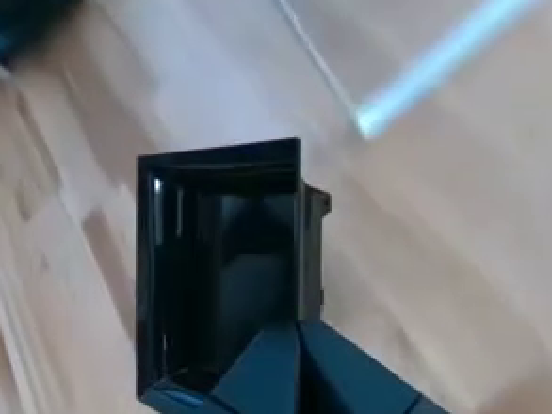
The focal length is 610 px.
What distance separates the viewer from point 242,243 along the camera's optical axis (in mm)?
141

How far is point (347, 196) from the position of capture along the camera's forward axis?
0.331 m

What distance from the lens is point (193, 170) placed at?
0.433ft

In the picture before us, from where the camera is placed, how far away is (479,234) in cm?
29.1

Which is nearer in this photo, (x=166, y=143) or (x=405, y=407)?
(x=405, y=407)

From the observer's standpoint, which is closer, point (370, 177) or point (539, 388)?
point (539, 388)

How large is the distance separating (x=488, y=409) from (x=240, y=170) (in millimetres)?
187

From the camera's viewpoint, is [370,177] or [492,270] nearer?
[492,270]

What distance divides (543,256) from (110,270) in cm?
25.1

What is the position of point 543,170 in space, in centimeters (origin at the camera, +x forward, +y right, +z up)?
(29.0, 12.4, 1.7)

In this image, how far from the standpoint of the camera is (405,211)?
0.312 metres

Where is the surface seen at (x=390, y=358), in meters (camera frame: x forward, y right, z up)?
(0.284, 0.053, -0.071)

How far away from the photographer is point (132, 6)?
493 mm

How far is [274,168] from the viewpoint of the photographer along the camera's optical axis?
12.3cm

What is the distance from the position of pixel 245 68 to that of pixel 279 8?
48 millimetres

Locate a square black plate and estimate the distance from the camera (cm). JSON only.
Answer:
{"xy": [219, 266], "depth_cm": 14.3}

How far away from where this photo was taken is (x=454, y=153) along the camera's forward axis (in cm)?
31.4

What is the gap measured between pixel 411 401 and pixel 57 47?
1.690 ft
